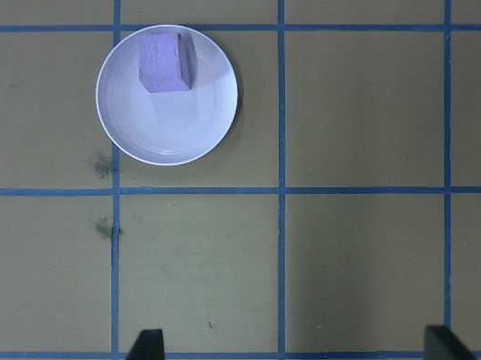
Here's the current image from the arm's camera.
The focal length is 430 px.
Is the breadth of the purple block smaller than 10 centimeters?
Yes.
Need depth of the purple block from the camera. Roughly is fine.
56 centimeters.
